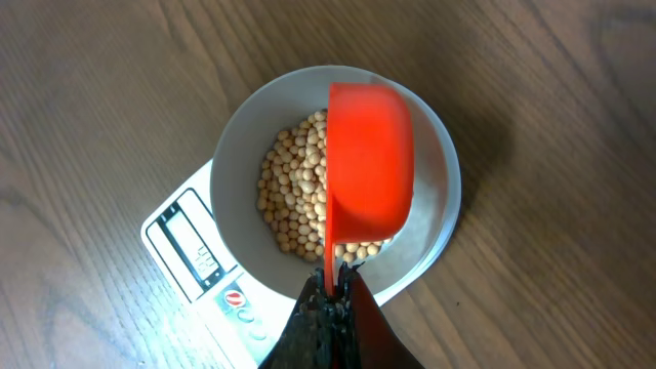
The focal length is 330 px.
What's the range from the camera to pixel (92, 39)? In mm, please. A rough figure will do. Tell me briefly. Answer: Approximately 292 mm.
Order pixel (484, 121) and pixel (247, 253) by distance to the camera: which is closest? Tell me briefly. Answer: Closer: pixel (247, 253)
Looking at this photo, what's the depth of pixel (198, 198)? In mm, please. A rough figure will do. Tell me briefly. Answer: Depth: 239 mm.
